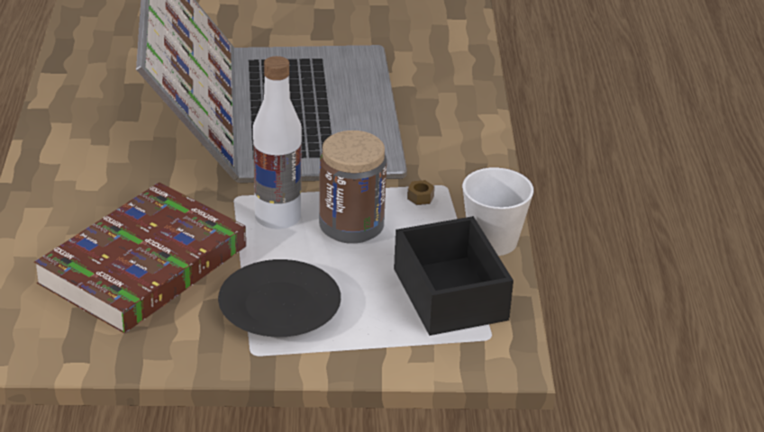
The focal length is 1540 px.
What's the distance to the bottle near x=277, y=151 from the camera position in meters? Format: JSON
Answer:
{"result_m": 1.91}
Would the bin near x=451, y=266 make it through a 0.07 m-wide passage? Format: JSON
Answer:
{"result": false}
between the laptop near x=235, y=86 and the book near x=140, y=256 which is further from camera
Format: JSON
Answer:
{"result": "laptop"}
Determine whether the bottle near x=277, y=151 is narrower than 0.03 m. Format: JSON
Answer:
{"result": false}
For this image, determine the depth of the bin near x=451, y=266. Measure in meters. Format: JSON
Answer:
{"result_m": 1.92}
